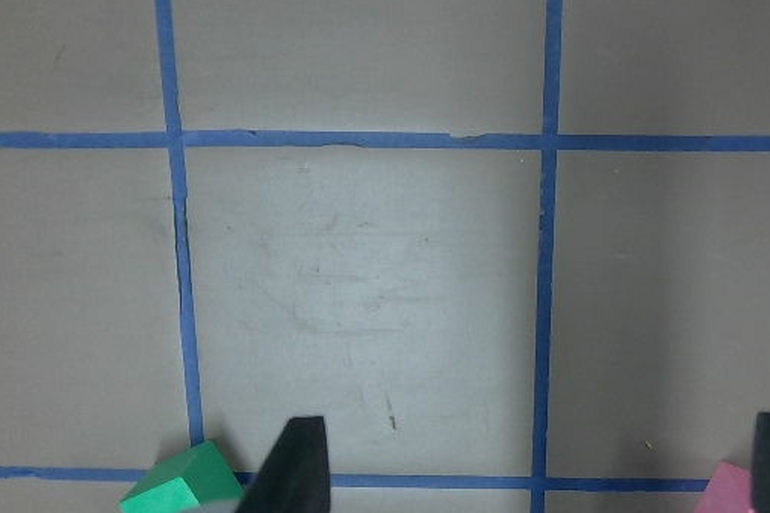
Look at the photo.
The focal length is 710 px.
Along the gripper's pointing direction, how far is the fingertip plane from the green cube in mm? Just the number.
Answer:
267
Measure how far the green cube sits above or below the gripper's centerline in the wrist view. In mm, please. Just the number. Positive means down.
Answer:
165
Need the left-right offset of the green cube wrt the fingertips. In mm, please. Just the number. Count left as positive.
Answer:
210
